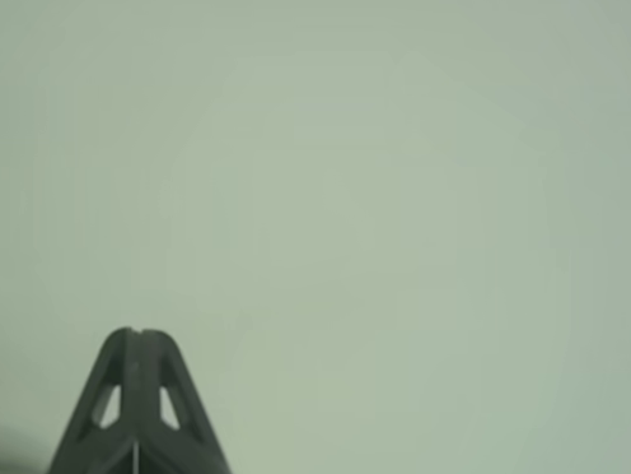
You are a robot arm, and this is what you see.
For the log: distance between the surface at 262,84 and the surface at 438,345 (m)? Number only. 0.341
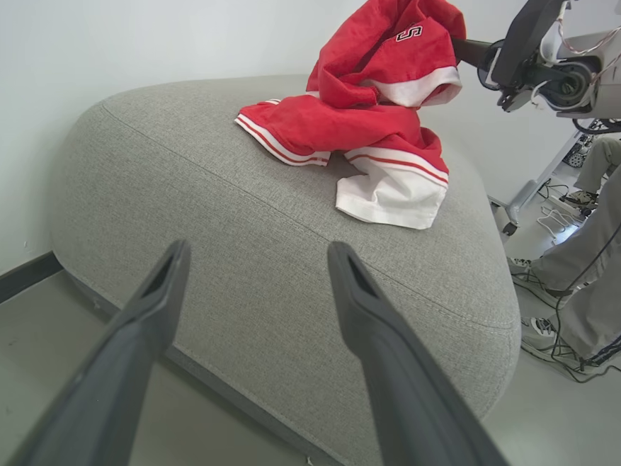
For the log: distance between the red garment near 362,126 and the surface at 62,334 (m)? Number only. 0.501
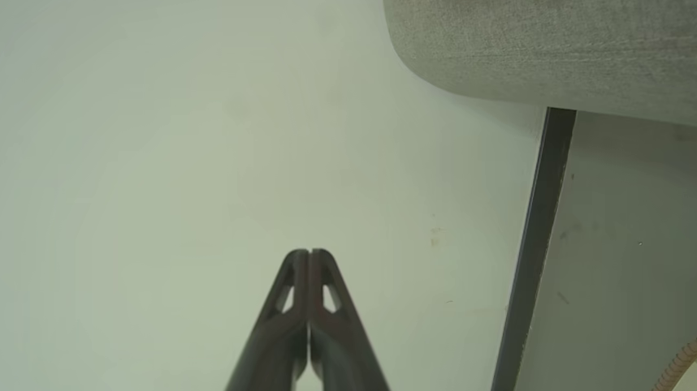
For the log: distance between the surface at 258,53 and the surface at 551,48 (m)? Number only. 0.392
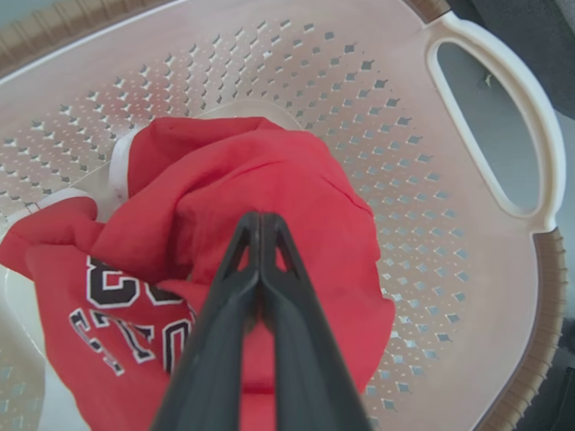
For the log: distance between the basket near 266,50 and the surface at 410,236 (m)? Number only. 0.154
